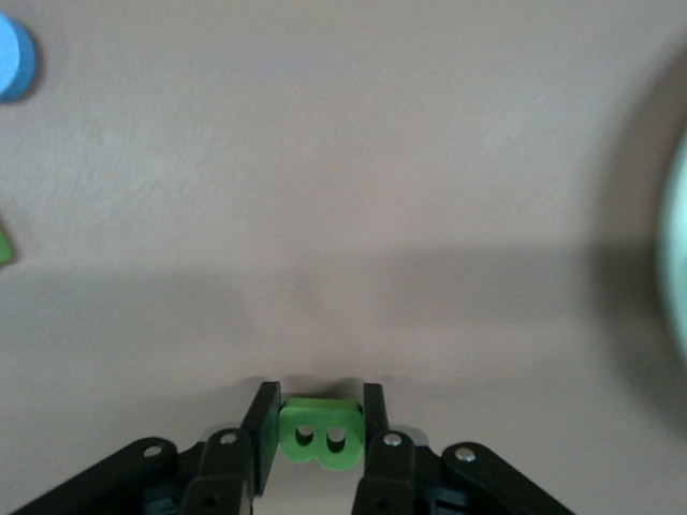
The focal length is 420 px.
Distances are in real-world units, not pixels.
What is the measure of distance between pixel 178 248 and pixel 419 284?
9.0 centimetres

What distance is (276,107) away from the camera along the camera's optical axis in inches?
5.83

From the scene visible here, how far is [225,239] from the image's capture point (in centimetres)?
15.3

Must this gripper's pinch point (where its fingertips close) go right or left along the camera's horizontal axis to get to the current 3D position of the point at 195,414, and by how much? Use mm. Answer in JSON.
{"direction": "left", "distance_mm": 48}

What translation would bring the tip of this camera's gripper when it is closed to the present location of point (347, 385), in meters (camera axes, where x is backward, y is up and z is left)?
(0.005, 0.015, -0.010)

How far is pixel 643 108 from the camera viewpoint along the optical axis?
5.76 inches

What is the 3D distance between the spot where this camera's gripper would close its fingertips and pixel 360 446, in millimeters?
24

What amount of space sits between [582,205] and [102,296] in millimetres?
181

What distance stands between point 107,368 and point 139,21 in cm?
12.8

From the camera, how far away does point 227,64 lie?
0.482 ft

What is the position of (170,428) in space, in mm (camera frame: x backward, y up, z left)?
(-161, -65, 69)

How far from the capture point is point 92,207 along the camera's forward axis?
15.3 cm

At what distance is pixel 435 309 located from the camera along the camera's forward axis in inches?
6.11

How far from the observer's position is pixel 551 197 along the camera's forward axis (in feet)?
0.49

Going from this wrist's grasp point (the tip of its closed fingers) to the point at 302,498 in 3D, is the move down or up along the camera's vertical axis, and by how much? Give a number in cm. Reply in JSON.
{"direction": "down", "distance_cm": 3.1}

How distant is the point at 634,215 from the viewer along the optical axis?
0.15 metres

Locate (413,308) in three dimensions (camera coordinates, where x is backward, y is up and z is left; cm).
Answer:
(-15.5, -1.7, -2.5)

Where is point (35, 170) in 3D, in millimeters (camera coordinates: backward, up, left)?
(-151, 34, 114)

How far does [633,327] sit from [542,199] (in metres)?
0.06

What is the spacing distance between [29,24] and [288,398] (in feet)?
0.54

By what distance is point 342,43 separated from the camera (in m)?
0.14

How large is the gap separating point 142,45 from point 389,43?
0.287 ft
